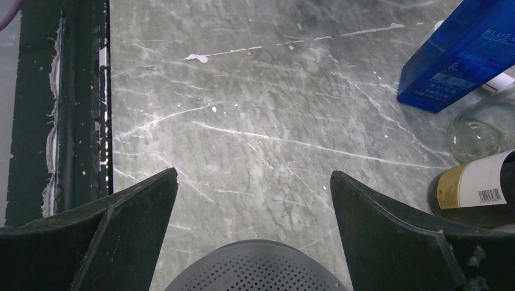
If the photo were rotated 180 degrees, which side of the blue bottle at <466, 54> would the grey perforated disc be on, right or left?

Right

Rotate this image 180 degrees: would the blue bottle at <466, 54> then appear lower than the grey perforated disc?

Yes

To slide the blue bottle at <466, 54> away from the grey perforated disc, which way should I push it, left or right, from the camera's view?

Right

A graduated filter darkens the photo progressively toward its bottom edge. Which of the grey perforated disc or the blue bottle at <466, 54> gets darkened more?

The grey perforated disc

